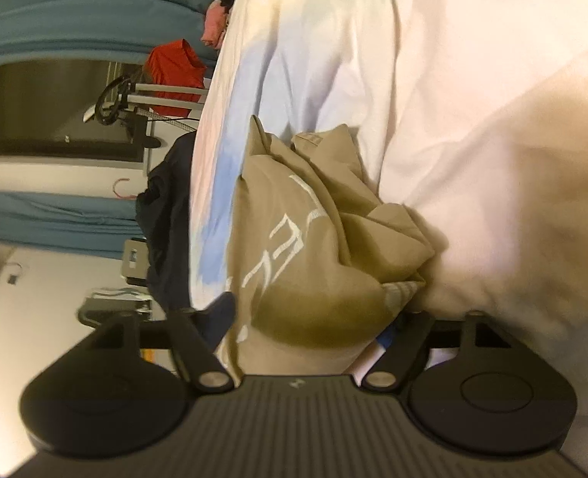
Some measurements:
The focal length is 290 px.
What is the depth separation between the tan shirt located at (x=313, y=241) and the dark garment located at (x=167, y=222), the farther of the two? Round it. Don't use digits.
Answer:
Nineteen inches
depth of the bed cover located at (x=466, y=107)
Round it. Don't use digits.
Answer:
Four inches
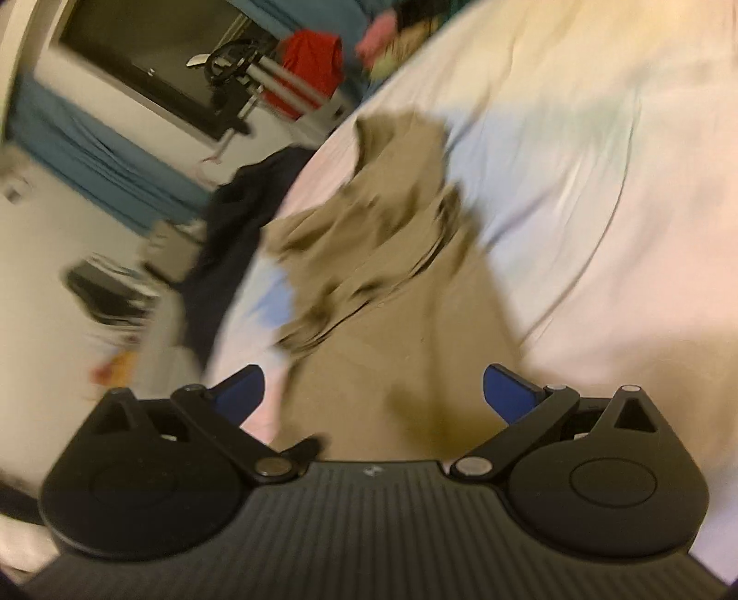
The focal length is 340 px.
What is the depth separation between point (x=325, y=147) and the metal stand located at (x=240, y=69), the farther of the two? Round it. Don't use digits.
Answer:
Ten inches
depth of the pastel sheet located at (x=577, y=162)
Round it. Don't use digits.
Answer:
Nine inches
